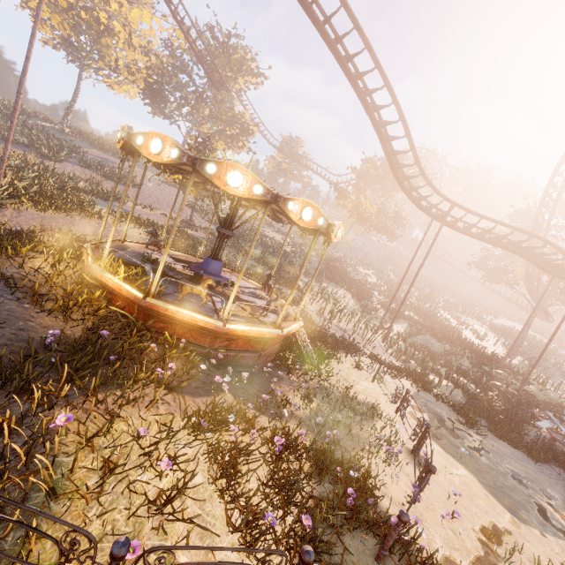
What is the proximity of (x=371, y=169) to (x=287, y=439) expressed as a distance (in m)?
37.9

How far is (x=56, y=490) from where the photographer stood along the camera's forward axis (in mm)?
3352

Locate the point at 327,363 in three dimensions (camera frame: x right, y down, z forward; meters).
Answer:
(1.79, 3.25, 11.36)

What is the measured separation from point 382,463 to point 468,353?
69.7 feet

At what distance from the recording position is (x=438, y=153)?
72.7 metres

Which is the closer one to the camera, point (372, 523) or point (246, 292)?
point (372, 523)

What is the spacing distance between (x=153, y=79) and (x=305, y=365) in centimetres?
3732

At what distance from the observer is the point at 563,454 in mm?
12312

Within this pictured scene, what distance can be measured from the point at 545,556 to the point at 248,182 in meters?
10.6

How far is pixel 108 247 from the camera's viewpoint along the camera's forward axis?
7691 millimetres

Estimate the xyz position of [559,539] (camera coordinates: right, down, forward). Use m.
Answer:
(6.77, 6.29, 6.91)

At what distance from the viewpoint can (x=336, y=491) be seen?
5.13m

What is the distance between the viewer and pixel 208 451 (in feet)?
15.3

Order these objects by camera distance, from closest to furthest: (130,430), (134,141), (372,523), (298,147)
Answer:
1. (130,430)
2. (372,523)
3. (134,141)
4. (298,147)

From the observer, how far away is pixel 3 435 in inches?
144

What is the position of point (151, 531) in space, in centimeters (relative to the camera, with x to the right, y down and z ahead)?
(-156, 295, 335)

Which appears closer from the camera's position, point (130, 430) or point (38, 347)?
point (130, 430)

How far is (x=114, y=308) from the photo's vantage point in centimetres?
730

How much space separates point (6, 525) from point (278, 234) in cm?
3812

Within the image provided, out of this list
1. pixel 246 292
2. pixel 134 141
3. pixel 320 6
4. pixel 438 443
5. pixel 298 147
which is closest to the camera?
pixel 134 141

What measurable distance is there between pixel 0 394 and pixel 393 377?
43.6ft

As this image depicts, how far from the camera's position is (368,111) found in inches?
588

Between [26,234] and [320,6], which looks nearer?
[26,234]
